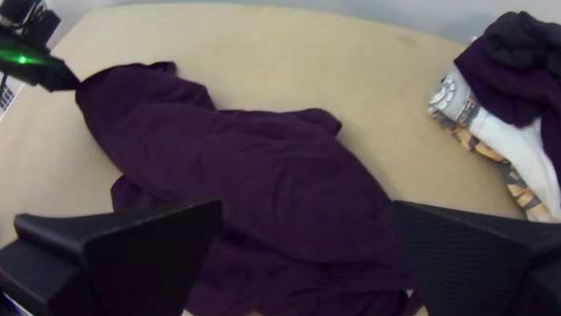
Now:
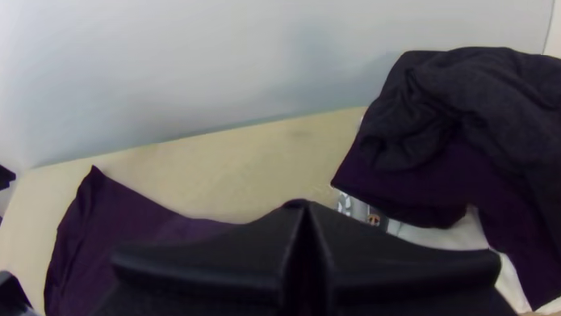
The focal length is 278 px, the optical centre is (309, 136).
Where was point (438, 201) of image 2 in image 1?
[526, 95]
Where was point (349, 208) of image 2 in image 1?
[452, 90]
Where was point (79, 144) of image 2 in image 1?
out of view
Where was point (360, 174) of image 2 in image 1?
[478, 59]
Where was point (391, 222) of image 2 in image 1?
[481, 109]
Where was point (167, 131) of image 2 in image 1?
[279, 1]
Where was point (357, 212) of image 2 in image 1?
[458, 95]
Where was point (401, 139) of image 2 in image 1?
[512, 47]
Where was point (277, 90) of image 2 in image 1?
[393, 3]
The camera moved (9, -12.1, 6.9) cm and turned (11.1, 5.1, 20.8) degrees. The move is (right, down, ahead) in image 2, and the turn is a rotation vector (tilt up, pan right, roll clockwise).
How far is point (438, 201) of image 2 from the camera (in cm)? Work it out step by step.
Same point in image 1: (526, 95)
Lens distortion: too large to triangulate
Depth ≈ 18.7 cm
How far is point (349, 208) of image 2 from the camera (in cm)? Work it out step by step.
Same point in image 1: (452, 90)
Lens distortion: too large to triangulate
Depth ≈ 26.8 cm
